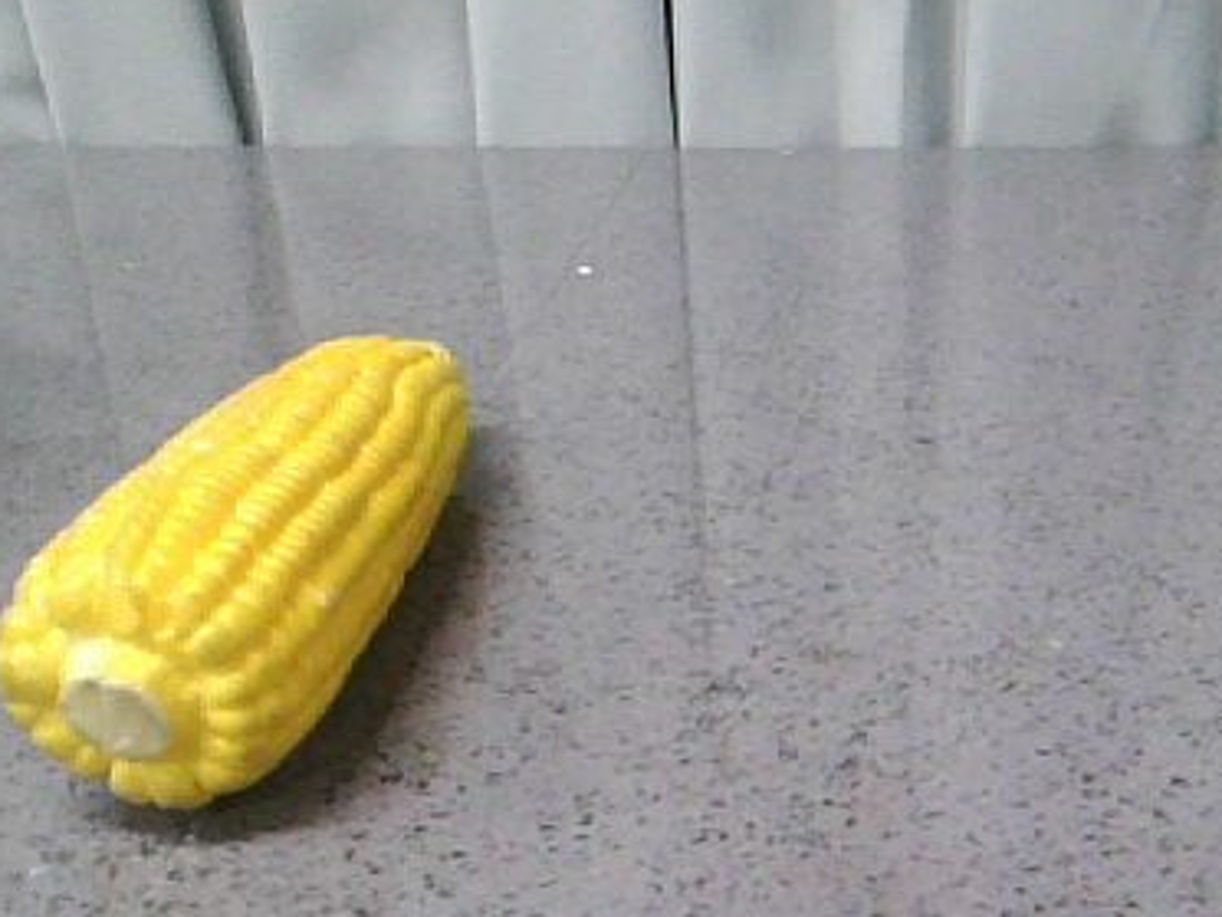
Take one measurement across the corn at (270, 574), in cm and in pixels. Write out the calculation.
Real span: about 5.1 cm
Endpoints: (153, 457), (357, 661)
Apparent span = sqrt((357 - 153)^2 + (661 - 457)^2) = 288 px
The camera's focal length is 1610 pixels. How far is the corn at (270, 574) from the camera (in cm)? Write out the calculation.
Depth = focal length * real span / apparent span = 1610 * 5.1 / 288 = 28.5 cm
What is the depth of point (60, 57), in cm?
74.3
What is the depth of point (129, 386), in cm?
47.0
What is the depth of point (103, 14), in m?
0.733
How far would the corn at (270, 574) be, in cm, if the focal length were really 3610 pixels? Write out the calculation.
Depth = focal length * real span / apparent span = 3610 * 5.1 / 288 = 63.9 cm
